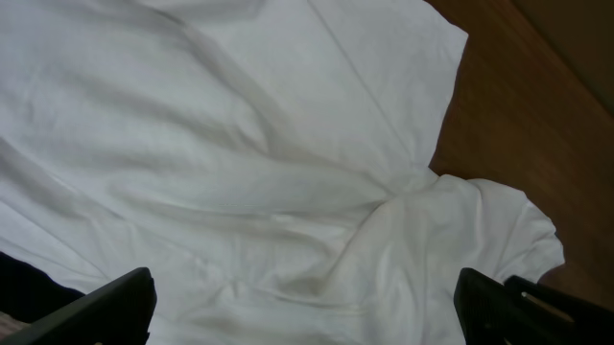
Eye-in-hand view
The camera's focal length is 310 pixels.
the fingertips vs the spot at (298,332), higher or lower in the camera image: Higher.
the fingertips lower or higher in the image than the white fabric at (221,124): Lower.
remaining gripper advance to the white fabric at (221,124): 151 mm.
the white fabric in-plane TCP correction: Left by 63 mm; up by 4 mm.
